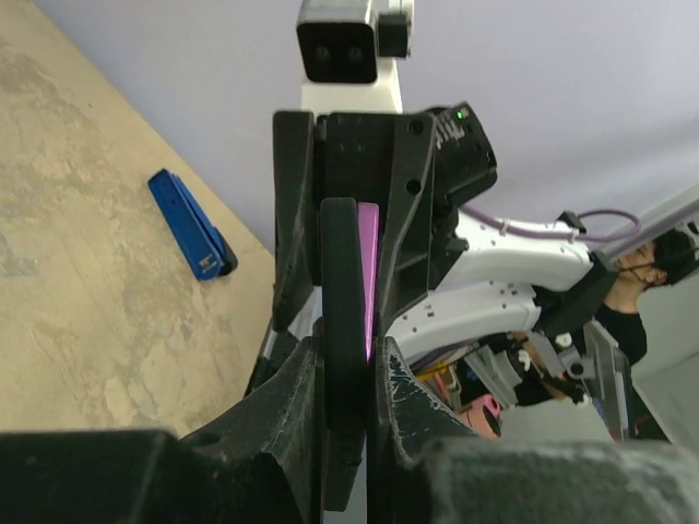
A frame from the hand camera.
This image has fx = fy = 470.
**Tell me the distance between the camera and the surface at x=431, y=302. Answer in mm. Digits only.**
537

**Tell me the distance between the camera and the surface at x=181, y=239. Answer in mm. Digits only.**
593

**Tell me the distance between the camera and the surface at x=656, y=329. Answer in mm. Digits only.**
2781

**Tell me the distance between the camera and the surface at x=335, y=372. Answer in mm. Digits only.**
118

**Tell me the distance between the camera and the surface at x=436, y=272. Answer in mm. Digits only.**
390

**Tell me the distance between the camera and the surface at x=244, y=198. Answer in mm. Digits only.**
771

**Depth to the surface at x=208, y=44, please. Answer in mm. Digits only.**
662

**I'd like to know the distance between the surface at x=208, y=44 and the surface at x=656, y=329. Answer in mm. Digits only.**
3073

